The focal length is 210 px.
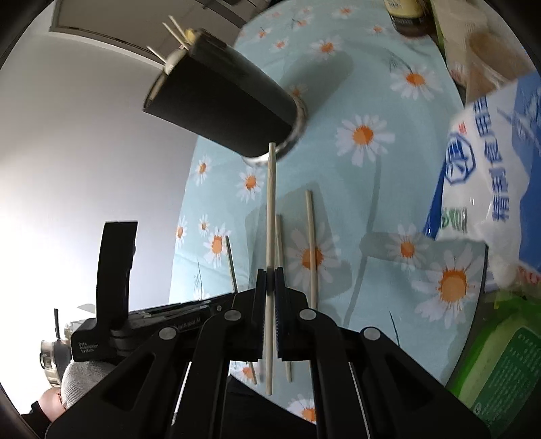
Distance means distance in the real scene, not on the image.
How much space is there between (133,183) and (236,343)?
4.750 feet

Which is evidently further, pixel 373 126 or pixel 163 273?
pixel 163 273

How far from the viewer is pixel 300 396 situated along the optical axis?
169mm

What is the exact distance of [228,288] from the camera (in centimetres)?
26.8

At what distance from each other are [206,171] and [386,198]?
304 millimetres

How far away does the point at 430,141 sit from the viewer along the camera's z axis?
13.1cm

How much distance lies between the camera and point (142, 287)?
1.24m

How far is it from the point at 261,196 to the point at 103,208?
129.3 centimetres

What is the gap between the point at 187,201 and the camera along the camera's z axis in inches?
15.29

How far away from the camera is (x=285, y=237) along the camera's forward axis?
8.73 inches

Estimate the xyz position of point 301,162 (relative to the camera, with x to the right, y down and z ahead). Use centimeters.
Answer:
(3.7, -7.0, 22.4)

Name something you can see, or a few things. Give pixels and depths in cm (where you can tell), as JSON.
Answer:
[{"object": "black utensil holder", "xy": [220, 111], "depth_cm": 17.3}, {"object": "green package", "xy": [500, 371]}, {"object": "white-and-blue salt bag", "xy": [490, 162]}]

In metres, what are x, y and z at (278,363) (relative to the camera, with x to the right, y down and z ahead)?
(0.011, 0.157, 0.197)

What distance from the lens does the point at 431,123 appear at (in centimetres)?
12.9

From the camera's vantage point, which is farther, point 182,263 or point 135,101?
point 135,101

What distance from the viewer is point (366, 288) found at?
6.18 inches

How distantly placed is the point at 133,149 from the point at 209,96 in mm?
1359

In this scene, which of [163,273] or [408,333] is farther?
[163,273]
